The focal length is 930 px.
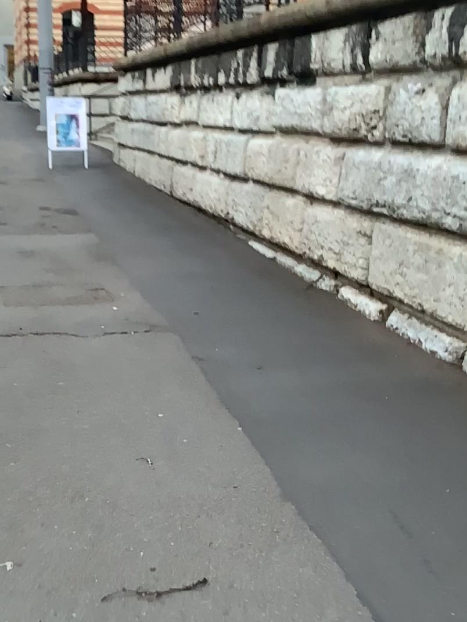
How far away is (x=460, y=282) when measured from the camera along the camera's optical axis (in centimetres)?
491

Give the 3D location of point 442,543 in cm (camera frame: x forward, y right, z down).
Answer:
(307, 67, 74)

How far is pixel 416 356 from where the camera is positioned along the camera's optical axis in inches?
200

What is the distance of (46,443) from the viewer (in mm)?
3784

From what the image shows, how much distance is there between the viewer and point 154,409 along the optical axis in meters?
4.21

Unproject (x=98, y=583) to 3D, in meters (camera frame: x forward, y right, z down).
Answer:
(2.80, -0.40, 0.81)

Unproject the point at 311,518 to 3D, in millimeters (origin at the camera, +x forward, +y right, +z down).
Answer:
(3231, 264, 703)

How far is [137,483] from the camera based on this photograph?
3.46m

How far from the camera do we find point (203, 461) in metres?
3.67

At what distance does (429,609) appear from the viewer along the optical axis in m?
2.71

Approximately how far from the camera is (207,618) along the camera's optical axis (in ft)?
8.68

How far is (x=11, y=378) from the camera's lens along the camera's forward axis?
4.51 m
